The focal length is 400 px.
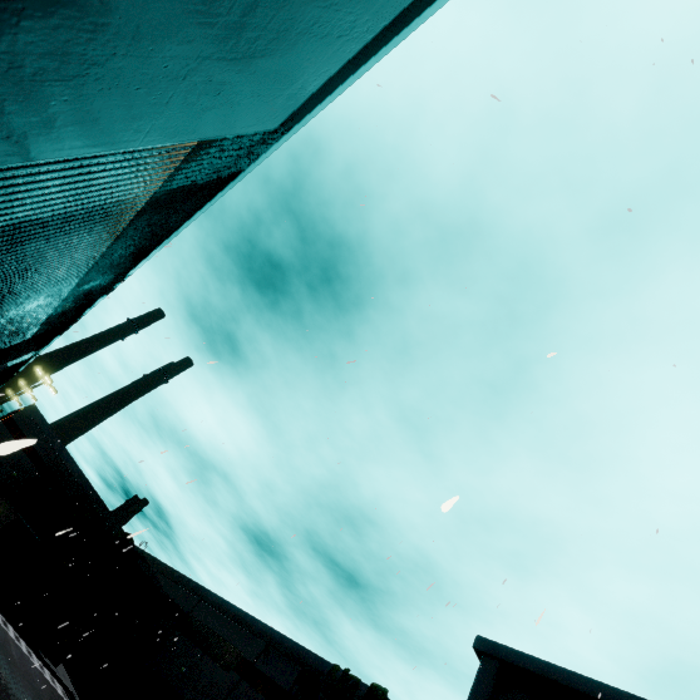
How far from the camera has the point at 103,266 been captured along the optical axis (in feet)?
12.0

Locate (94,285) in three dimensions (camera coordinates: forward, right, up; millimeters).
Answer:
(4003, -2554, 655)

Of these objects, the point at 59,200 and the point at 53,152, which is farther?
the point at 59,200

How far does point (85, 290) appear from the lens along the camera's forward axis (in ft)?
13.8

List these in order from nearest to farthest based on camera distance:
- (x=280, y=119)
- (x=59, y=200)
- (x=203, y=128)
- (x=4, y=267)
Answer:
(x=203, y=128)
(x=280, y=119)
(x=59, y=200)
(x=4, y=267)

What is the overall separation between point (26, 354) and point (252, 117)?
724 cm

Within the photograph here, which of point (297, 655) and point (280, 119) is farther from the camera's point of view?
point (297, 655)

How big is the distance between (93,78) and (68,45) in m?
0.13

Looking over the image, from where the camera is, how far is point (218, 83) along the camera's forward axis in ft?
4.01

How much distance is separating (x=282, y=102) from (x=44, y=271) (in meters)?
2.80

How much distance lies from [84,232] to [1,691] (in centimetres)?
2503

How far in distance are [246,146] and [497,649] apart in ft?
91.9

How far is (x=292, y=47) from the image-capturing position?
121cm

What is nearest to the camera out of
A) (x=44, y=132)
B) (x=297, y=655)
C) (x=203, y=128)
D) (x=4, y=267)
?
(x=44, y=132)

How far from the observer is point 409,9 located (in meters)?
1.29

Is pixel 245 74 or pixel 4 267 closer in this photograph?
pixel 245 74

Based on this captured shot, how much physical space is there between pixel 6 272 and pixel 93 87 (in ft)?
8.52

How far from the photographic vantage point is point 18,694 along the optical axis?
19.5 m

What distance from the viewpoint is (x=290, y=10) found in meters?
1.03

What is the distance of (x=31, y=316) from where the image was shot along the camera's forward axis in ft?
16.2

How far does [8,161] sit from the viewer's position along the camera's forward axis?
1.11 m

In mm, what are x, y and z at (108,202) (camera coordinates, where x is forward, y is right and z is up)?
(2430, -1475, 906)

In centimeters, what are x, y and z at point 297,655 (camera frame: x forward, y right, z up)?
(2786, -351, -2065)
